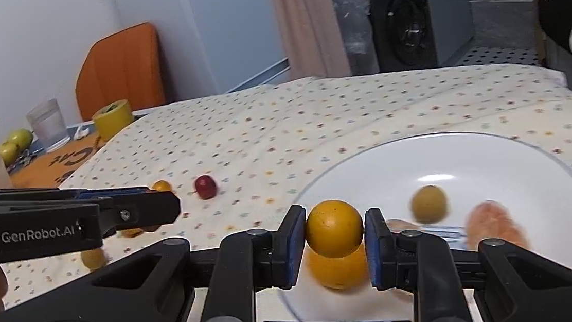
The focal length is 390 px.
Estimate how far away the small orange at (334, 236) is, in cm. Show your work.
Actual size ≈ 2.1 cm
Endpoints: (334, 200), (334, 258)
Apparent size = 258 − 200 = 58 px
Distance from the camera = focal length × actual size ÷ apparent size = 390 × 2.1 ÷ 58 = 14.1 cm
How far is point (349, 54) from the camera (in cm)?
164.1
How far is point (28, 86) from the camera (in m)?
1.086
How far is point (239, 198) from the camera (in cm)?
37.0
